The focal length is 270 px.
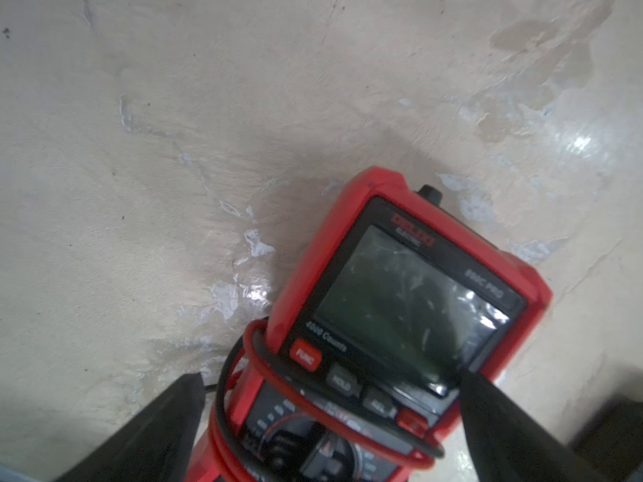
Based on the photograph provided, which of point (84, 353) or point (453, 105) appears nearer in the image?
point (453, 105)

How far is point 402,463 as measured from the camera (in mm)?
93

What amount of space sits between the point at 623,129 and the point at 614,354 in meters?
0.109

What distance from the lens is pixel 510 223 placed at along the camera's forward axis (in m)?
0.129

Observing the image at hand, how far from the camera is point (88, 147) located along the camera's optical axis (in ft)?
0.455

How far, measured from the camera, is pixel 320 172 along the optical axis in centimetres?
13.2

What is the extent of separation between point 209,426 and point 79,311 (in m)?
0.108

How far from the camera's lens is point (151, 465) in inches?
2.91

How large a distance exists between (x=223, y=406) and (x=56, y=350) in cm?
12.6

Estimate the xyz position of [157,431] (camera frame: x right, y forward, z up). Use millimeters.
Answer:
(-42, 73, -46)

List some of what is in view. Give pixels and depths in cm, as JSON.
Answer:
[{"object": "red multimeter", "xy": [398, 300], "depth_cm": 9.1}]

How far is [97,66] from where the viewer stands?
13.1 centimetres

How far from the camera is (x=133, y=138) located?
0.447 ft

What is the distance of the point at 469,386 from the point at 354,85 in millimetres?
124

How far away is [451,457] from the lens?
0.156 m

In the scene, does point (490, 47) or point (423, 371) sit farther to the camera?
point (490, 47)

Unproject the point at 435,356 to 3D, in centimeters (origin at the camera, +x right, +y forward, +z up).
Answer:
(3.9, 9.2, -3.7)

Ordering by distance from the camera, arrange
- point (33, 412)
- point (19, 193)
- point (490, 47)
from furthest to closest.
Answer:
point (33, 412), point (19, 193), point (490, 47)
